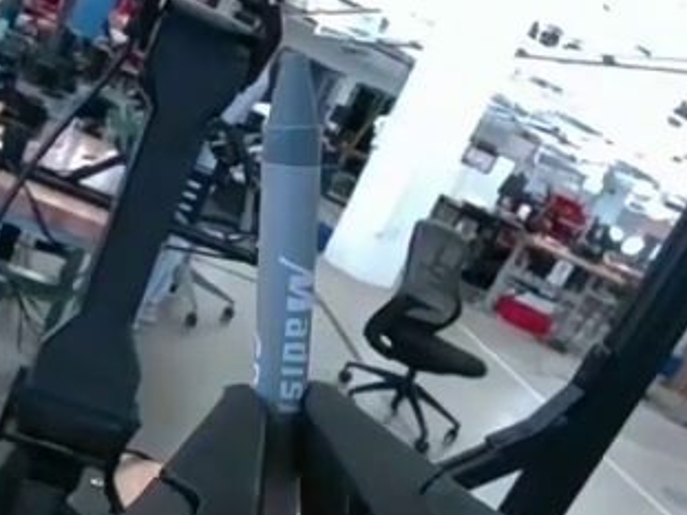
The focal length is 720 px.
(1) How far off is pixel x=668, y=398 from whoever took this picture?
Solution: about 5502 mm
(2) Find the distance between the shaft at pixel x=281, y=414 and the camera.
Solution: about 96 mm
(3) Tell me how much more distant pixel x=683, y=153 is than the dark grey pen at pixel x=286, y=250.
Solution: about 4657 mm
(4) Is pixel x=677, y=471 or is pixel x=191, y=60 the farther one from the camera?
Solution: pixel x=677, y=471
